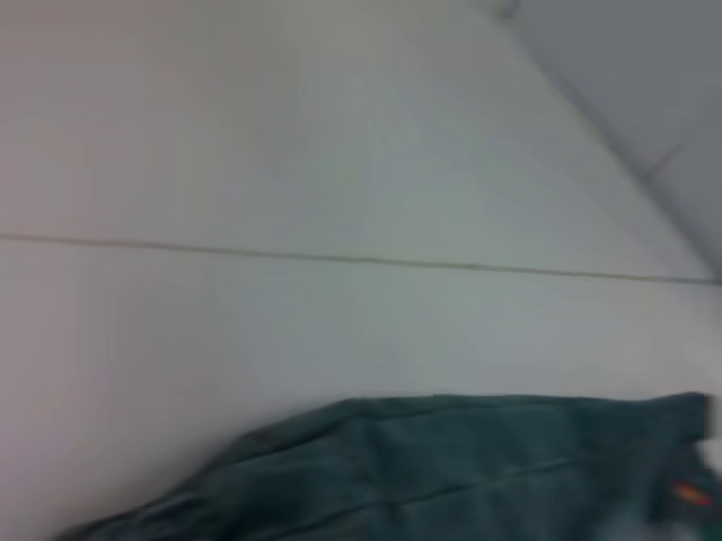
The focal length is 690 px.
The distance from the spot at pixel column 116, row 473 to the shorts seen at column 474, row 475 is 19.8 centimeters.
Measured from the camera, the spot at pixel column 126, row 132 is 44.6 centimeters away.
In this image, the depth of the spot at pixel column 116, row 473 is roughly 29.3 centimeters.
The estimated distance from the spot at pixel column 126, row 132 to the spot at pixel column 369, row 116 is 26.5 centimeters.
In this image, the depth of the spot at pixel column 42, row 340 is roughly 31.6 centimeters.
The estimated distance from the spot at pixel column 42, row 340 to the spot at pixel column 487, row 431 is 25.2 centimeters.
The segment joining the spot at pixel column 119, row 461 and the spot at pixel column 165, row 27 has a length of 38.8 centimeters.
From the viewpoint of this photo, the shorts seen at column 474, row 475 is 39.2 centimeters away.
